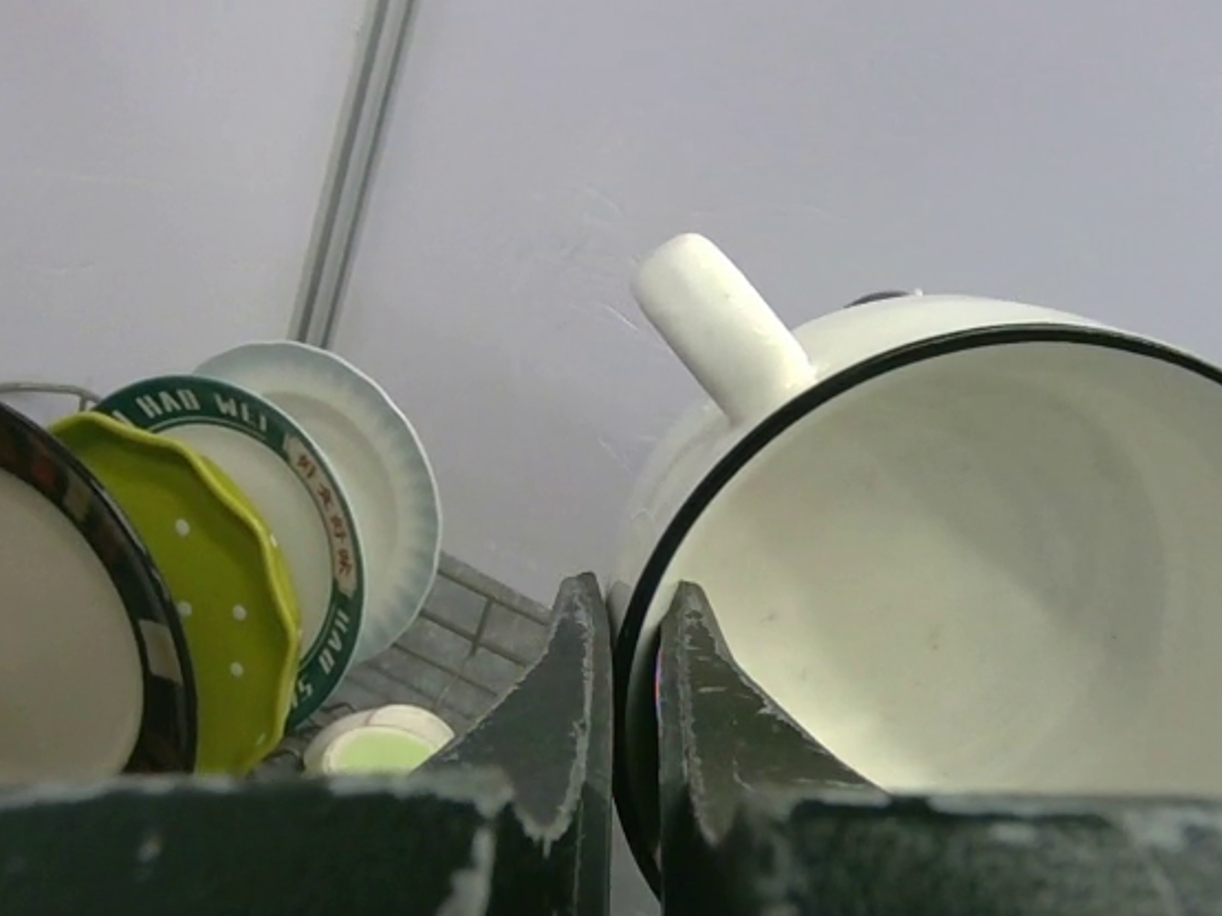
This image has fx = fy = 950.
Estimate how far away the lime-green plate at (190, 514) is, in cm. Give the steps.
Actual size ≈ 15.3 cm
Edge pixels: (138, 429), (274, 745)
Size in the image = √((274 - 138)² + (745 - 429)²) = 344 px
Distance from the camera = focal length · actual size / size in the image = 950 · 15.3 / 344 = 42.3 cm
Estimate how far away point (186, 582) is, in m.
0.427
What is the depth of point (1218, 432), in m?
0.132
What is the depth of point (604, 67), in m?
0.735
